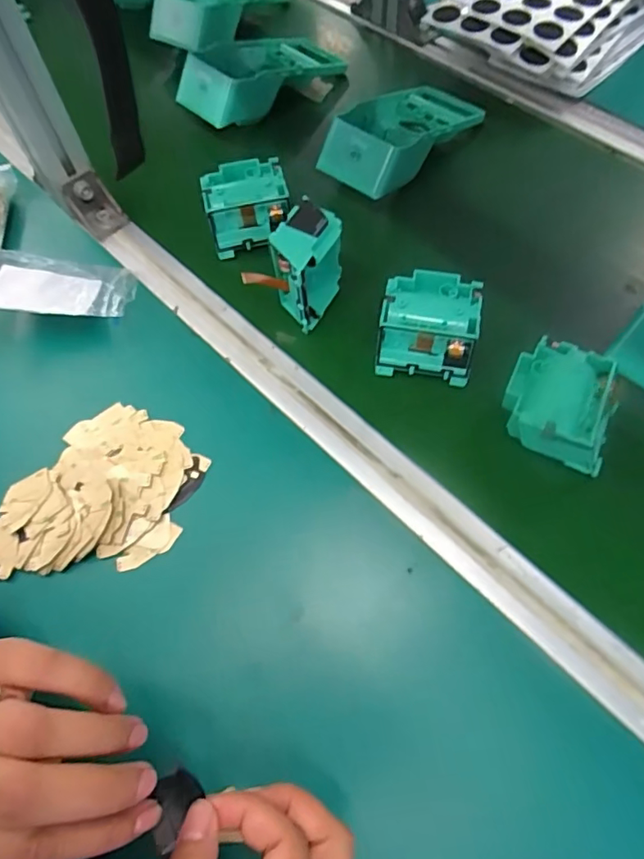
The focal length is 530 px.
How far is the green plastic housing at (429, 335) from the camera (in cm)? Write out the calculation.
Opposite edges: (437, 271), (422, 374)
Physical size ≈ 8.2 cm
Apparent size = √((437 − 422)² + (374 − 271)²) = 104 px
Depth = focal length × physical size ÷ apparent size = 530 × 8.2 ÷ 104 = 41.8 cm
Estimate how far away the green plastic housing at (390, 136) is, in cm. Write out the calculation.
Opposite edges: (316, 167), (484, 112)
Physical size ≈ 17.4 cm
Apparent size = √((484 − 316)² + (167 − 112)²) = 177 px
Depth = focal length × physical size ÷ apparent size = 530 × 17.4 ÷ 177 = 52.1 cm
